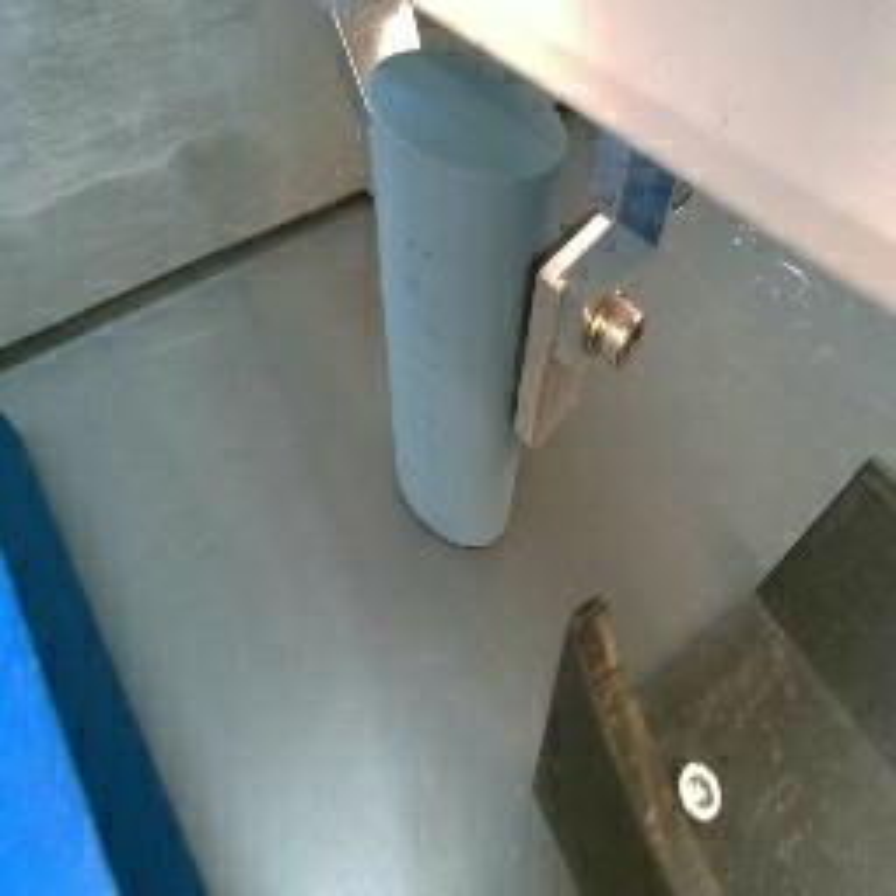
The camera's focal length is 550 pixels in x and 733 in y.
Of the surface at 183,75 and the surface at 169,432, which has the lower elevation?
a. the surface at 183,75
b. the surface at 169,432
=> b
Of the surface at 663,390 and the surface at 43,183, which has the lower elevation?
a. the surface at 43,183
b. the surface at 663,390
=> b
